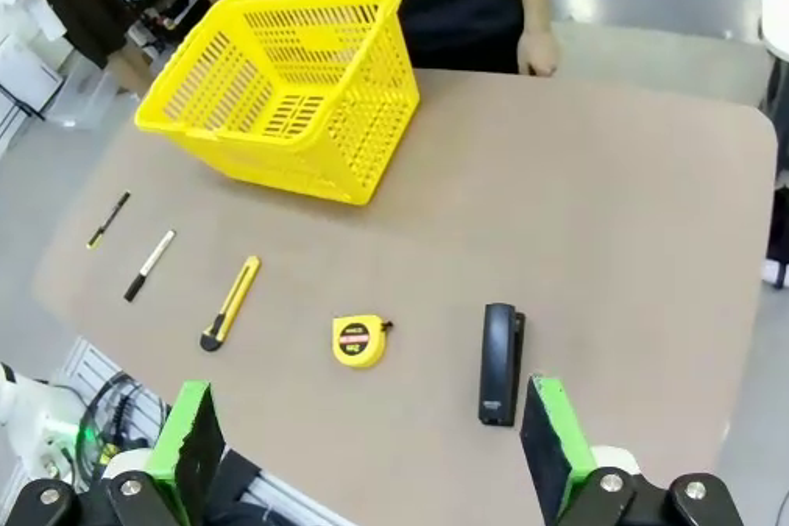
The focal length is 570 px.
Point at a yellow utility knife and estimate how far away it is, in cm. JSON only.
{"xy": [214, 336], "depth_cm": 72.7}
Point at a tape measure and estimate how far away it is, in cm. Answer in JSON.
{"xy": [359, 336], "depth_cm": 62.4}
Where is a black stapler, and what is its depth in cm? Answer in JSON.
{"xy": [501, 322], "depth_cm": 52.3}
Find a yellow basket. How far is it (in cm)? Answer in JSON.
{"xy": [290, 88], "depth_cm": 92.3}
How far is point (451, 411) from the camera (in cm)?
55.7
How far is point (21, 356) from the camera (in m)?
2.27
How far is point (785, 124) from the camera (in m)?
1.16
